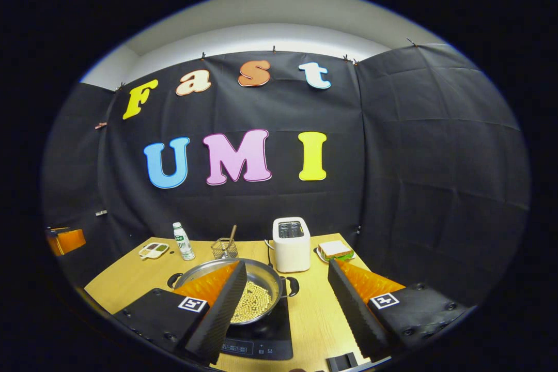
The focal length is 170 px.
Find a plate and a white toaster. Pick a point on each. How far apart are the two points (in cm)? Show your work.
Plate: at (322, 256), depth ≈ 60.2 cm
White toaster: at (292, 243), depth ≈ 50.7 cm
Offset across the image ≈ 16.5 cm
Depth offset = 60.2 − 50.7 = 9.5 cm
Straight-line distance = √(offset across the image² + depth offset²) = √(16.5² + 9.5²) = 19.0 cm
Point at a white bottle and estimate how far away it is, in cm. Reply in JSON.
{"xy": [183, 242], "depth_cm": 59.7}
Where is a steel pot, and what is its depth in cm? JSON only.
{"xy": [267, 278], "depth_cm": 41.2}
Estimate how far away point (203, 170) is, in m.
0.871
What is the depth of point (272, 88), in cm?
85.4
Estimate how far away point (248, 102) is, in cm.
84.6
